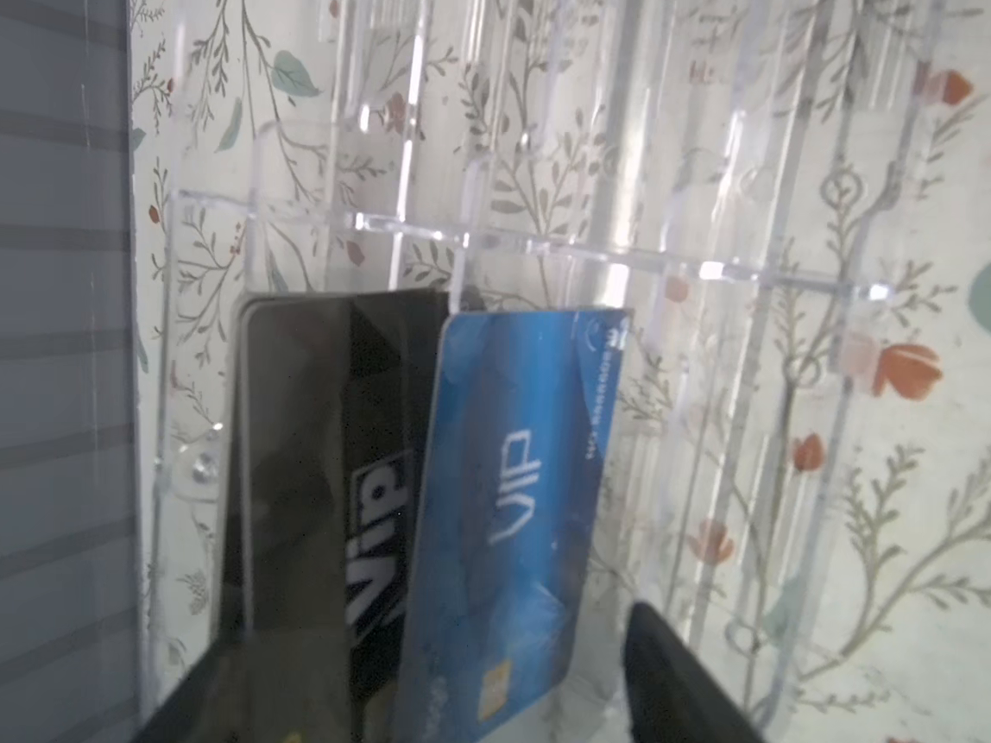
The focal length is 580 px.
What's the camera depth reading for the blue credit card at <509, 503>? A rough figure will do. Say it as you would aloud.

one hundred nine millimetres

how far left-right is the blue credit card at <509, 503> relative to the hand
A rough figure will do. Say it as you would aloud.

thirteen millimetres right

